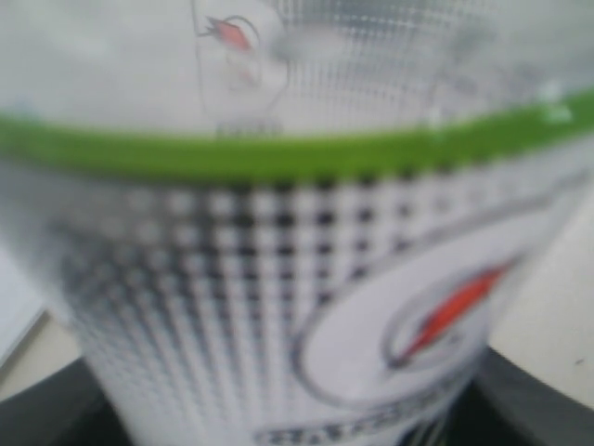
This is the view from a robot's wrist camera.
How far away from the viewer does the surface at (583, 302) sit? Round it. 17 centimeters
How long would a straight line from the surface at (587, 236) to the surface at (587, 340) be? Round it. 5 centimeters
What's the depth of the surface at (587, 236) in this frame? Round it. 19 centimeters
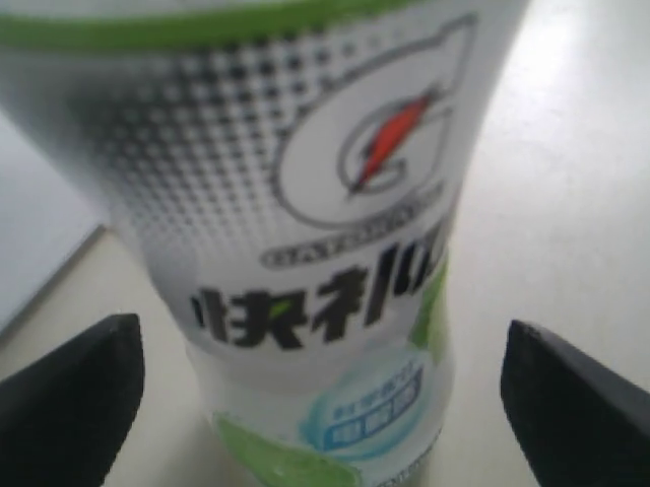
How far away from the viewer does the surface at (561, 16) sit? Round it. 30 centimeters
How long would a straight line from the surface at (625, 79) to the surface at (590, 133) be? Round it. 5 centimeters
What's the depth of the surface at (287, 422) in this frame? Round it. 10 centimeters
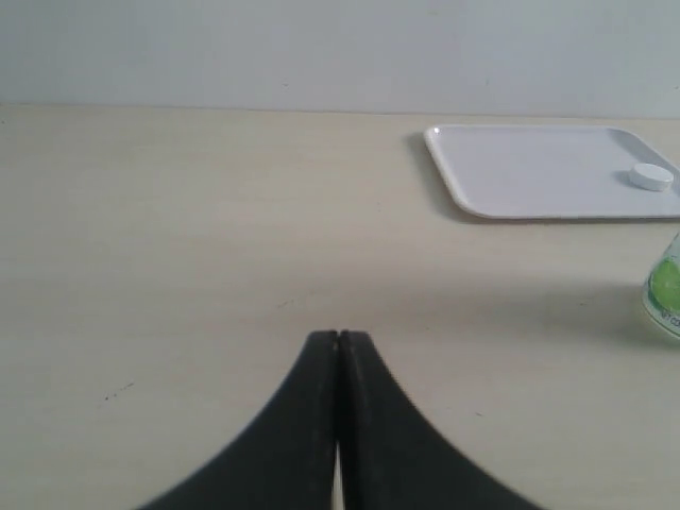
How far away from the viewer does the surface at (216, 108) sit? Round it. 66 centimeters
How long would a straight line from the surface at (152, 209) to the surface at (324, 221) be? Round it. 15 centimeters
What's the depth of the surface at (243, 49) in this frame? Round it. 62 centimeters
